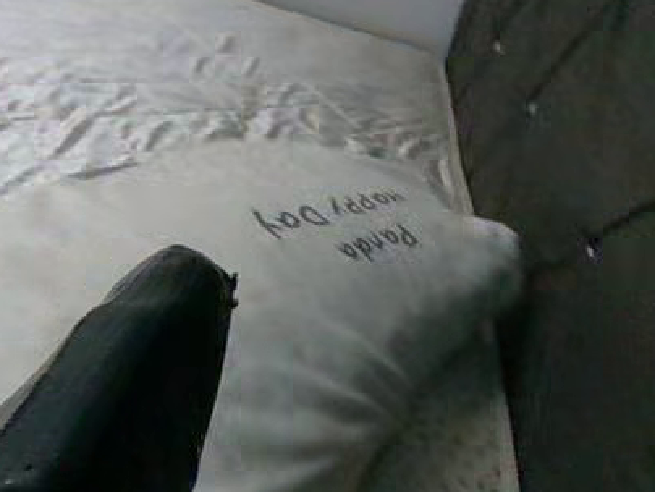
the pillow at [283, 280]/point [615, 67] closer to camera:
The pillow at [283, 280].
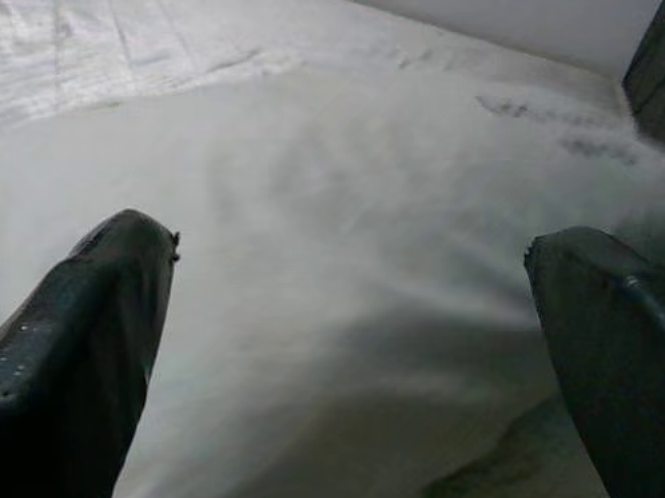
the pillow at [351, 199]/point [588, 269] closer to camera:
Point [588, 269].
